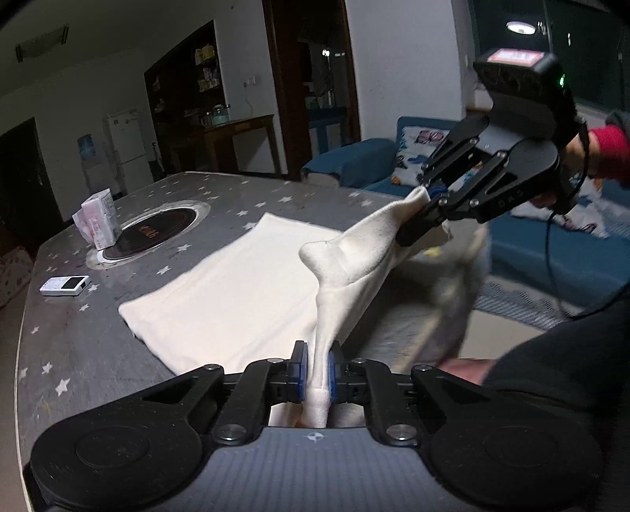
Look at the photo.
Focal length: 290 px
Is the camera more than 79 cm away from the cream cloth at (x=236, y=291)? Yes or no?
no
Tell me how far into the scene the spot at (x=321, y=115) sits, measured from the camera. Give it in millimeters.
3006 mm
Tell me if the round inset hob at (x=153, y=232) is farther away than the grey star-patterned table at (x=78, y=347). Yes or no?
yes
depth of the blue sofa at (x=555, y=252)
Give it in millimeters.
897 mm
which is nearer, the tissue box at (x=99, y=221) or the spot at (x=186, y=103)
the tissue box at (x=99, y=221)
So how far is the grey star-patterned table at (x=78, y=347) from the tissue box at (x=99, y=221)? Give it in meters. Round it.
0.36 m
